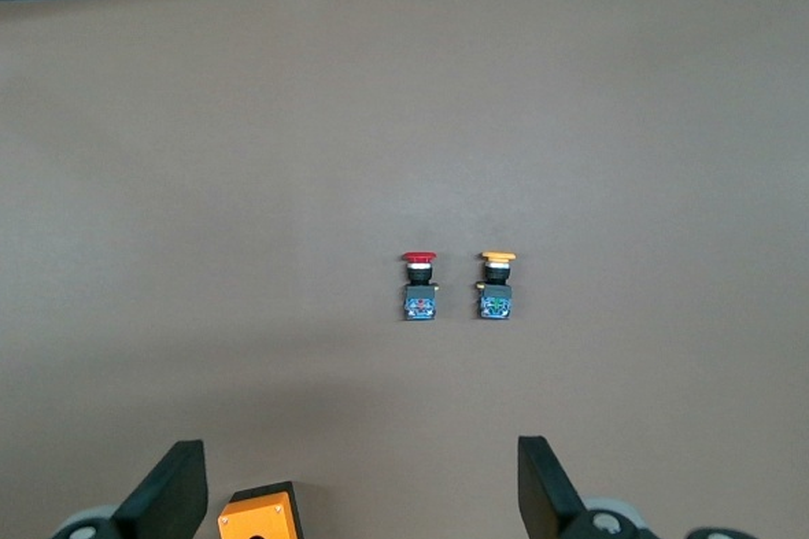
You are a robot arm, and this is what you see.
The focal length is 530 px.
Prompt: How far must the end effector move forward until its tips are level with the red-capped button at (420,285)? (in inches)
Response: The red-capped button at (420,285): 17.6 inches.

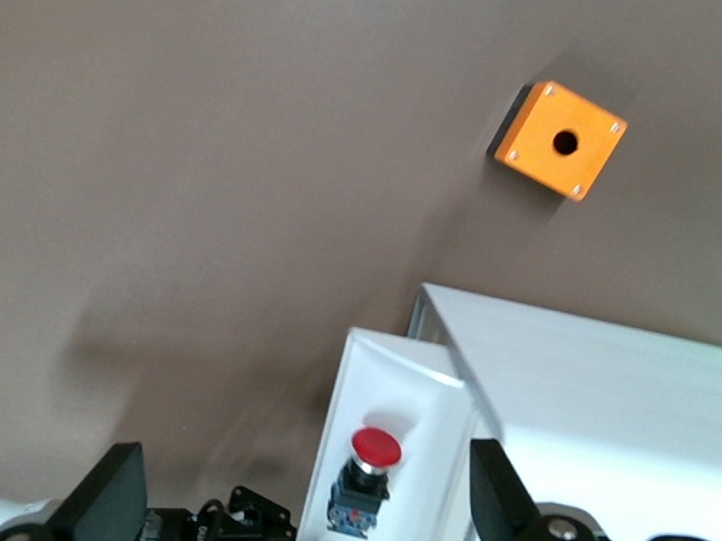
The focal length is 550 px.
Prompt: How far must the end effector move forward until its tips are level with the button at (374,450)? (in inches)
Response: The button at (374,450): 8.4 inches.

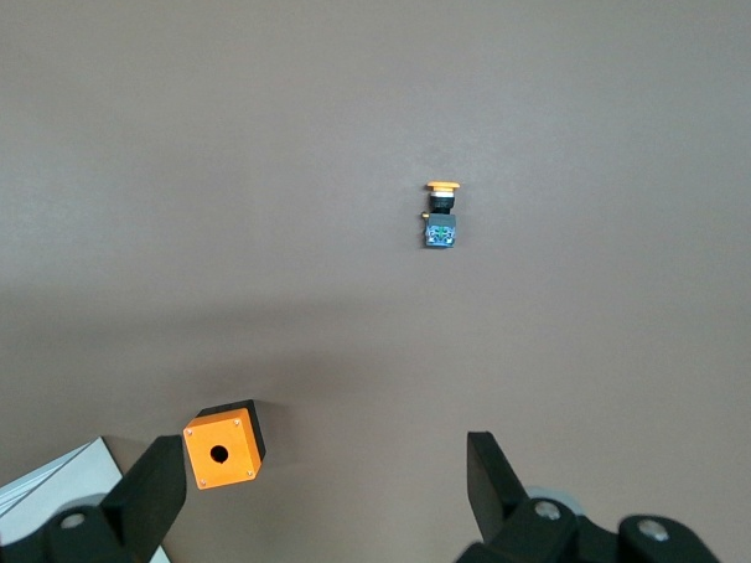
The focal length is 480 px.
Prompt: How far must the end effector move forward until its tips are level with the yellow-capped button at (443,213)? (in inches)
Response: The yellow-capped button at (443,213): 16.5 inches.

